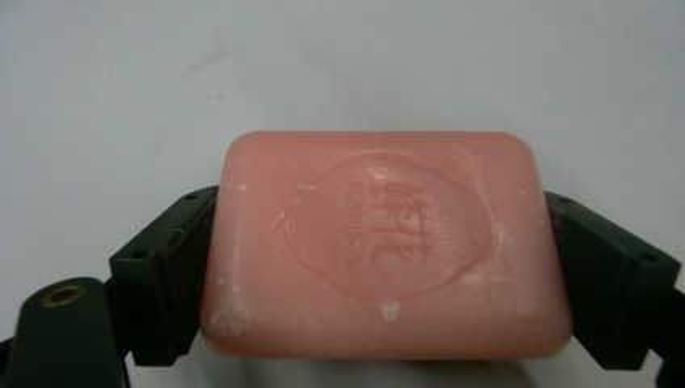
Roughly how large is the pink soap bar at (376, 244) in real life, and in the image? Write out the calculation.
Physical span ≈ 7.6 cm
Opposite edges: (212, 244), (555, 246)
Span in pixels = sqrt((555 - 212)^2 + (246 - 244)^2) = 343 px
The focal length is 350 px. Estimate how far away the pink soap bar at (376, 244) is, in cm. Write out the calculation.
Distance = focal length * physical span / span in pixels = 350 * 7.6 / 343 = 7.8 cm
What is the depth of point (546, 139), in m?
0.121
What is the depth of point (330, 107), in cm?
12.5
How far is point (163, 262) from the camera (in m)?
0.066
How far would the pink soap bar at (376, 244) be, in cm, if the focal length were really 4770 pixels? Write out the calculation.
Distance = focal length * physical span / span in pixels = 4770 * 7.6 / 343 = 105.7 cm
